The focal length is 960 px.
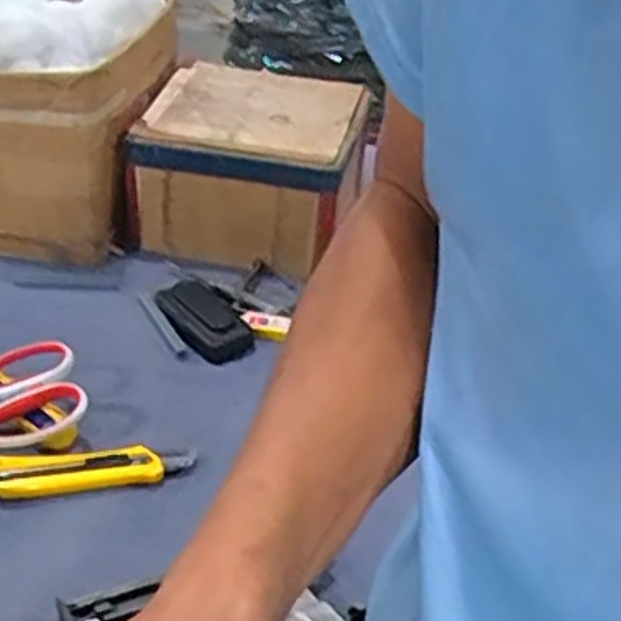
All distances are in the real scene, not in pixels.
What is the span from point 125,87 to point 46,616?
0.53 metres

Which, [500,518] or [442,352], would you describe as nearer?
[500,518]

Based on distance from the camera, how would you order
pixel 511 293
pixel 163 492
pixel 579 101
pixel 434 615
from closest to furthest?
pixel 579 101 → pixel 511 293 → pixel 434 615 → pixel 163 492

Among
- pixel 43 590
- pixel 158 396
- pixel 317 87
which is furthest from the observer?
pixel 317 87

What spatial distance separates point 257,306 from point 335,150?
17.4 centimetres

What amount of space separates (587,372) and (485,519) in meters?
0.08

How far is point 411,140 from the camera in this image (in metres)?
0.41

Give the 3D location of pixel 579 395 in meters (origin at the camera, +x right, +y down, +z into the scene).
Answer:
(0.074, 0.024, 0.271)

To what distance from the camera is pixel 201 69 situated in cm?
105.6

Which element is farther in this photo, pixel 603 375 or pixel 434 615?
pixel 434 615

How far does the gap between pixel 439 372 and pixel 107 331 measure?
54.8 centimetres

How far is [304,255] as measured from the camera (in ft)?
3.13

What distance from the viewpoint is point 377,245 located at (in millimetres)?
391

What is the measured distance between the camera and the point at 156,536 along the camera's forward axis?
0.65 metres

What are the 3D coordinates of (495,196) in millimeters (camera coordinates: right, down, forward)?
(53, -33, 282)

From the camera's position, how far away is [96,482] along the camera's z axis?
0.69 meters

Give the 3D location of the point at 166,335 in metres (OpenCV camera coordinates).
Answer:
(-0.129, 0.023, 0.854)

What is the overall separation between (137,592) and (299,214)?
0.45m

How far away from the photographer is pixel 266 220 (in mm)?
925

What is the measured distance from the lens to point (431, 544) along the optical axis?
345 millimetres

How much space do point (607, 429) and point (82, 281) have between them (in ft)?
2.37

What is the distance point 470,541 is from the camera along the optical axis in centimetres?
32.6

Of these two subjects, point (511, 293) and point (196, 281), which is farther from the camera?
point (196, 281)
